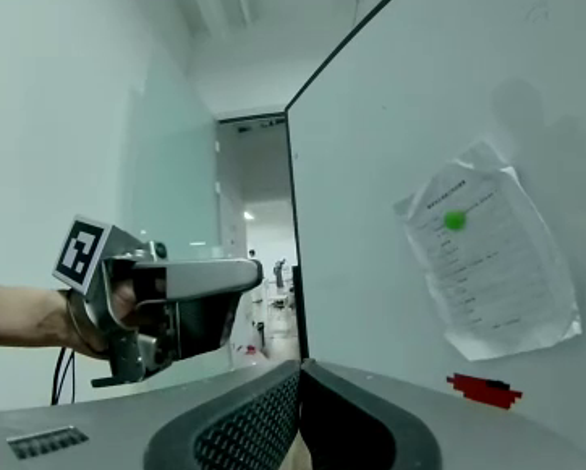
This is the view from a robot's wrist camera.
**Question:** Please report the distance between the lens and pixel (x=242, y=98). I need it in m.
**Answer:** 1.801

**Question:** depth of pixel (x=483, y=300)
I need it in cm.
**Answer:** 28.4

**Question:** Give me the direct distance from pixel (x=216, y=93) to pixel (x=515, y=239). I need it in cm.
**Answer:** 217.2

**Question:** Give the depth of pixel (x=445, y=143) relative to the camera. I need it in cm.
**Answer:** 33.3

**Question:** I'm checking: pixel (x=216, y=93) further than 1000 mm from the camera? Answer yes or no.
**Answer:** Yes

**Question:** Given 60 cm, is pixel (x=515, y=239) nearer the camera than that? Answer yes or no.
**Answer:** Yes

